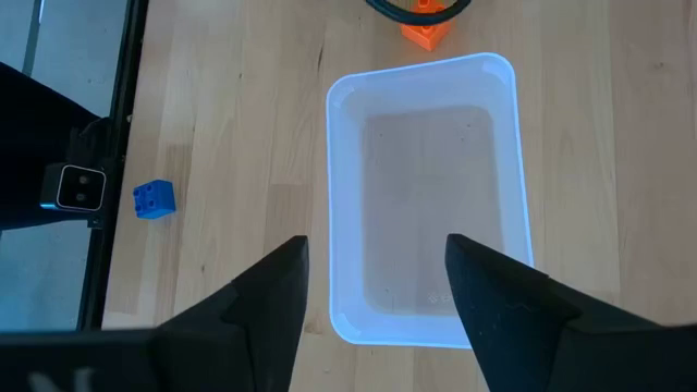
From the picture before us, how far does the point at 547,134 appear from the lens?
0.274 metres

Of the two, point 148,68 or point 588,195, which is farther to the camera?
point 148,68

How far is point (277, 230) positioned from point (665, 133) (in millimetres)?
313

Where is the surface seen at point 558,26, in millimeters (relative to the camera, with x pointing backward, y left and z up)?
(-283, -168, 136)

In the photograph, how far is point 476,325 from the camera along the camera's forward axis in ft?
0.296

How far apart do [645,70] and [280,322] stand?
0.321 m

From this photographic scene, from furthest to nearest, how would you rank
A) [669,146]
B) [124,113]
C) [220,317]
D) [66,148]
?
[124,113], [66,148], [669,146], [220,317]

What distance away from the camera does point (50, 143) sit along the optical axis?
37.5 cm

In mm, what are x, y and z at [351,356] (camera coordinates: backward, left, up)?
(-294, -2, -133)

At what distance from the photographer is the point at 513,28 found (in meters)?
0.293

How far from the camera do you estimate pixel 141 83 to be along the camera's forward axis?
41.0 centimetres

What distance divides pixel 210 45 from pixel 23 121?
0.204 meters

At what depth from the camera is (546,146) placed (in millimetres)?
273

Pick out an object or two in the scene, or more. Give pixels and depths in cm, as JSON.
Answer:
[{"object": "bin", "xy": [425, 196], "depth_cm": 29.5}]

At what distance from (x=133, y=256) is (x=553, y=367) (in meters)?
0.412

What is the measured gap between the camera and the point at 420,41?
308 millimetres

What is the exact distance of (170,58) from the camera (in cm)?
40.1

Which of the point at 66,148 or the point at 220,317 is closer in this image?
the point at 220,317
